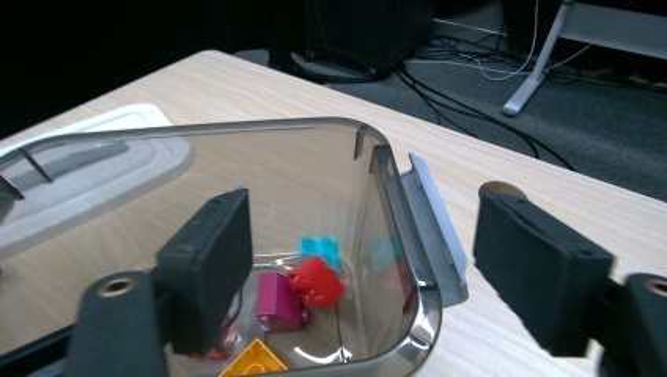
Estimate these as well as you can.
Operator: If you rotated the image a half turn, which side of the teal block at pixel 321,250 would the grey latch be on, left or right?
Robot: left
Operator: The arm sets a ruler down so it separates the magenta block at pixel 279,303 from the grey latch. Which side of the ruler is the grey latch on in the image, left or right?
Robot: right
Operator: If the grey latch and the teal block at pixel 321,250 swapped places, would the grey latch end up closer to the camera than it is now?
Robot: no
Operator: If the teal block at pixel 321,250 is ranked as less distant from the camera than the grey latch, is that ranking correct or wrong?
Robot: wrong
